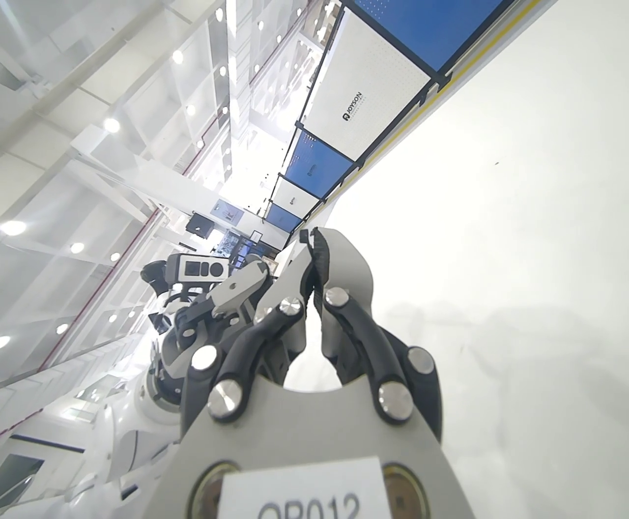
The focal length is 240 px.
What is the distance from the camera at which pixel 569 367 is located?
111 mm

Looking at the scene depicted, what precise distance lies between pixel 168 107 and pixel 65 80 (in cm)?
172.4

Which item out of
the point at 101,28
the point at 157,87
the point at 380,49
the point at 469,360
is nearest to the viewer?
the point at 469,360

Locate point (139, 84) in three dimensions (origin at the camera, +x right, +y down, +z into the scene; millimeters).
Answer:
(-3201, -2934, 3921)

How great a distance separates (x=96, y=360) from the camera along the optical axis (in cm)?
481.2

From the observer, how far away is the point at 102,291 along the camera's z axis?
478.6cm

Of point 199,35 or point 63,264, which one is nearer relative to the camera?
point 63,264

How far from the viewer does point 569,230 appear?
140 mm

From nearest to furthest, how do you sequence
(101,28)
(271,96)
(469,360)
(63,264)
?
(469,360) < (101,28) < (63,264) < (271,96)

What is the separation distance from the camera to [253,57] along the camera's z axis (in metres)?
5.48

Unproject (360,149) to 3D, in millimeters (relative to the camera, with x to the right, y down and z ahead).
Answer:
(581, -1319, 2972)

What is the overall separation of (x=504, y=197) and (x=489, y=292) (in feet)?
0.29

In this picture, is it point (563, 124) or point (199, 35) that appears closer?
point (563, 124)

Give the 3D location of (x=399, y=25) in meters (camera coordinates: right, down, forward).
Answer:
(0.645, -1.759, 1.748)

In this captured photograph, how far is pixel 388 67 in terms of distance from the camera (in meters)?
2.03

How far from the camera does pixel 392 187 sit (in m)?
0.41

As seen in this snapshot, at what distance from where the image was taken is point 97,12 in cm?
327.4

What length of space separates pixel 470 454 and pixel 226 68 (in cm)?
746.0

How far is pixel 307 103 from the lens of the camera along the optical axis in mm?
2673

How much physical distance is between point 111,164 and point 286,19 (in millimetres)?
5381

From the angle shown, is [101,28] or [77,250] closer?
[101,28]

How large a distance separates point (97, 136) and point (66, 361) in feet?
14.13

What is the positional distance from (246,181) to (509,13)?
5.47 meters
